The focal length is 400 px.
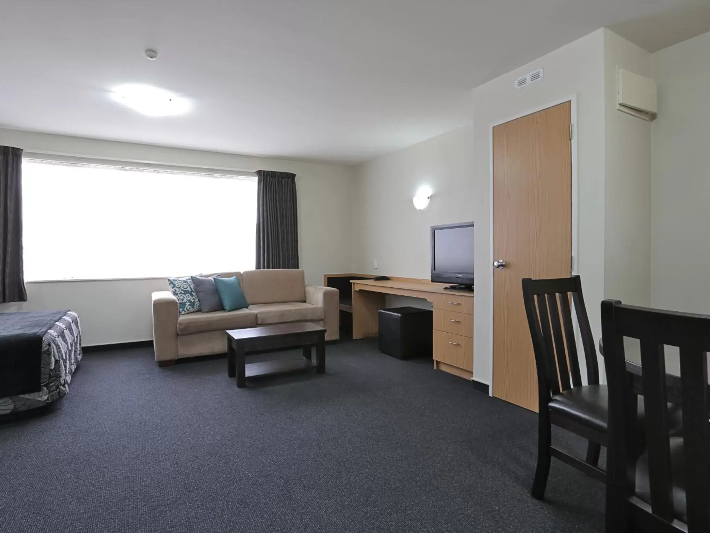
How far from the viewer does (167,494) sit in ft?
6.16

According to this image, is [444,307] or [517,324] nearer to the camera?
[517,324]

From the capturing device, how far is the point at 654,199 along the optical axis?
2.60 meters

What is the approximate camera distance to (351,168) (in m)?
6.28

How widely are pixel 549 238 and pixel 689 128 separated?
1.06 metres

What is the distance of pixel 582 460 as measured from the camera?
1858mm

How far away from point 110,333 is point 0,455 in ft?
8.64

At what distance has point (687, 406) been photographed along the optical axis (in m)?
0.80

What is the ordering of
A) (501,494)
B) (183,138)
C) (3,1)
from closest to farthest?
1. (501,494)
2. (3,1)
3. (183,138)

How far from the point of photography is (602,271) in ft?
7.71

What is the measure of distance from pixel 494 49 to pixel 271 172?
3635 millimetres

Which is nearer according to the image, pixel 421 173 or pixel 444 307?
pixel 444 307

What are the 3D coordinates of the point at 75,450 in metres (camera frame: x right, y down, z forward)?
(-1.58, 1.04, 2.36)

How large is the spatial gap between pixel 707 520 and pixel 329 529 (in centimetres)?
125

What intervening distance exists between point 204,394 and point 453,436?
6.46 ft

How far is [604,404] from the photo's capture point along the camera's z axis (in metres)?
1.53

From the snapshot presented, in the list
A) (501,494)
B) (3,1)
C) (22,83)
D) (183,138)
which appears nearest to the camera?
(501,494)

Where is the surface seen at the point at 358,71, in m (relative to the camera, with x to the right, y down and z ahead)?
(0.03, -1.43, 2.95)

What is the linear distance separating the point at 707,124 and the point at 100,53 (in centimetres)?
383

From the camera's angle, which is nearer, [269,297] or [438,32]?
[438,32]

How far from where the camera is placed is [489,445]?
7.44ft

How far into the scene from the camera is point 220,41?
254 centimetres

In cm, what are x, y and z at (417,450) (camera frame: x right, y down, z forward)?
(35, 102, 223)
